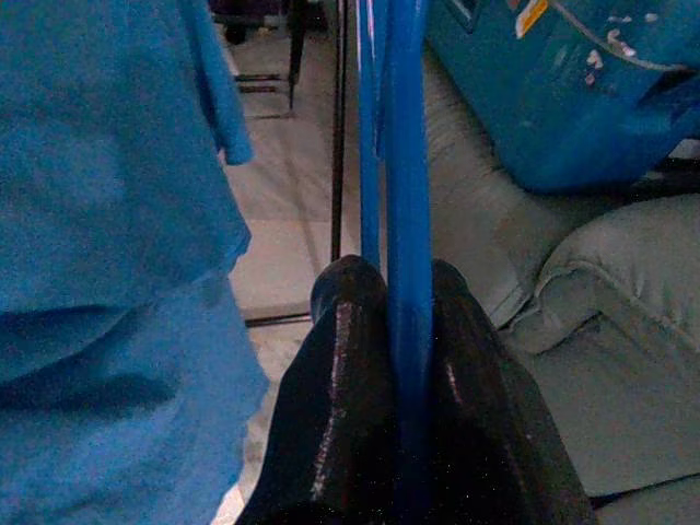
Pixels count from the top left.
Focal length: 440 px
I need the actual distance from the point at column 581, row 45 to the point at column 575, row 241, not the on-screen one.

Looks like 7.1 inches.

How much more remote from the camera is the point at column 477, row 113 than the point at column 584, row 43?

The point at column 477, row 113 is 6.3 inches farther back.

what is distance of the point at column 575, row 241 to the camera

It's about 16.4 inches away.

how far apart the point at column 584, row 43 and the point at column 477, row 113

I get 6.7 inches.

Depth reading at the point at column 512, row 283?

Around 18.7 inches.

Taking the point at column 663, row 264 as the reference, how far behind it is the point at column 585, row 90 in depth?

Estimated 2.2 inches.

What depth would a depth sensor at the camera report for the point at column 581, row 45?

I'd estimate 15.9 inches.

